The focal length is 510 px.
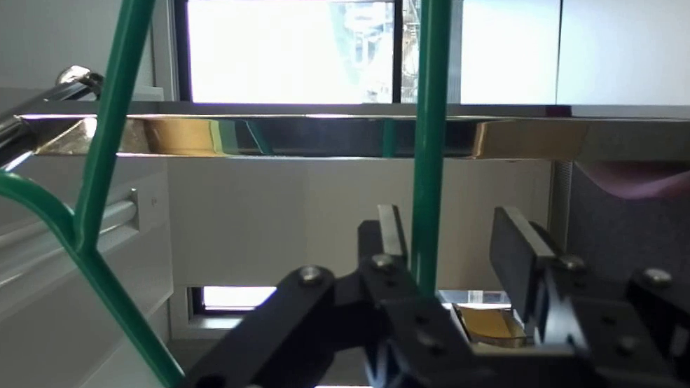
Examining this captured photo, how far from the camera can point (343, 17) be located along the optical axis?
3860 millimetres

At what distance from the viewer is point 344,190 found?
3.947 m

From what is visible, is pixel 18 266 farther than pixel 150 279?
No

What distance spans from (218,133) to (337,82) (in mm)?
3772

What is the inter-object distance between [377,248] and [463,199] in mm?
3918

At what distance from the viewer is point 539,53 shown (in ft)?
7.171

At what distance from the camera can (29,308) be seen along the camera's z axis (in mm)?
1887

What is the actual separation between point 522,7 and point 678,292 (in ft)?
8.642

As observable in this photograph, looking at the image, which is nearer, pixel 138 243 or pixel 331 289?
pixel 331 289

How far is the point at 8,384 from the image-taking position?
1781mm

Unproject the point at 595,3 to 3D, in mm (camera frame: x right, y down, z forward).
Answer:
(805, -611, 1609)

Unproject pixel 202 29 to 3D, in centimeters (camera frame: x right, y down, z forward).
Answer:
(-108.4, -125.6, 391.9)

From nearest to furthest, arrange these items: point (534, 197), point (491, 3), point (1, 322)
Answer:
point (1, 322), point (491, 3), point (534, 197)

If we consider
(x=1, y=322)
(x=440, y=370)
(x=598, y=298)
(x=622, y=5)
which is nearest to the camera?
(x=440, y=370)

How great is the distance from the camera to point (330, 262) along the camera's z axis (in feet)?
13.277

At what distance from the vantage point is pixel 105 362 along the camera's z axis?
252.0 cm

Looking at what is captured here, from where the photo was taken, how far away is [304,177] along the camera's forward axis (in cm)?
393.9

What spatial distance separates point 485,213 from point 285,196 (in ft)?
5.111

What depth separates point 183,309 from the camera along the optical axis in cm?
409.4

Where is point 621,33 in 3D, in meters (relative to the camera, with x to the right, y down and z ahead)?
(0.787, -0.457, 1.429)

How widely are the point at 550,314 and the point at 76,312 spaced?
2457 millimetres

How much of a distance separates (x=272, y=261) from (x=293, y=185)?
0.626m

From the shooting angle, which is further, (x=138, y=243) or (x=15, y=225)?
(x=138, y=243)
